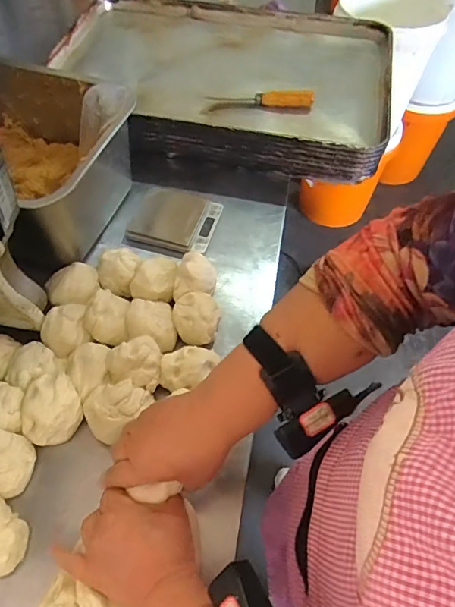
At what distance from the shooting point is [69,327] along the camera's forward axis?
20.79 inches

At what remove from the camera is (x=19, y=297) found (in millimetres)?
502

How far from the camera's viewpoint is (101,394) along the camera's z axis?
47.7 cm

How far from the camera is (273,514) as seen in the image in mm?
587

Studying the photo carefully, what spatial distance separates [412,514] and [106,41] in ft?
3.170

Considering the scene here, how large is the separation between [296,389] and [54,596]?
28.3 cm

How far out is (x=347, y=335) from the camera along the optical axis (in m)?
0.343

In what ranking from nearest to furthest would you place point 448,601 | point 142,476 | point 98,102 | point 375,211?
point 448,601 → point 142,476 → point 98,102 → point 375,211

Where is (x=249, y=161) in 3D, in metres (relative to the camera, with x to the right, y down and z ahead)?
(0.035, -0.231, 0.742)

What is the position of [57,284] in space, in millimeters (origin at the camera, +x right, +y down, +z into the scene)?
(-226, -25, 576)

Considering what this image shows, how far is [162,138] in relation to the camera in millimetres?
732

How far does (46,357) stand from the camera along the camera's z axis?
507mm

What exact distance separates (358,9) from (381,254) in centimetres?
142.5

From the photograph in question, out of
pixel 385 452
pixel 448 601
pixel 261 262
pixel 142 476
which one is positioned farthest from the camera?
pixel 261 262

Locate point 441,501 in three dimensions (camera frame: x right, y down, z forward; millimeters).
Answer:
(95, 88, 202)

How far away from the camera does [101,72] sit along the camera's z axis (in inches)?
33.81

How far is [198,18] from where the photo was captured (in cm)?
94.1

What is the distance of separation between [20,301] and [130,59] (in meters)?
0.594

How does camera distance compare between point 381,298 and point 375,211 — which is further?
point 375,211

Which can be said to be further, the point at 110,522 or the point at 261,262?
the point at 261,262

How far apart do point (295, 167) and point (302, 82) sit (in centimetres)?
22.9

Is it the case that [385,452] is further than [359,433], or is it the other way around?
[359,433]

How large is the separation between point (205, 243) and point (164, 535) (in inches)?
16.06
